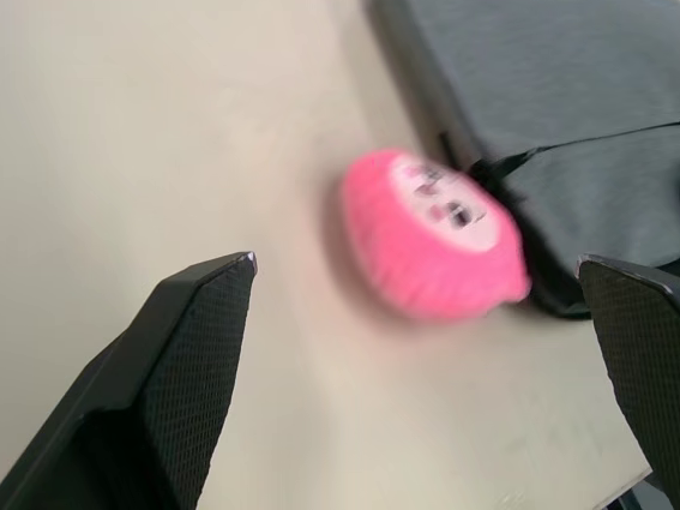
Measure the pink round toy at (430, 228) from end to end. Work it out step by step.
Physical size ~ 8.5 cm
Opposite edges: (402, 151), (464, 318)
Apparent size = sqrt((464 - 402)**2 + (318 - 151)**2) = 178 px
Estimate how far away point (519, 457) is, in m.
0.204
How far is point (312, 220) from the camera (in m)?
0.233
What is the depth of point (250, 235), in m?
0.216
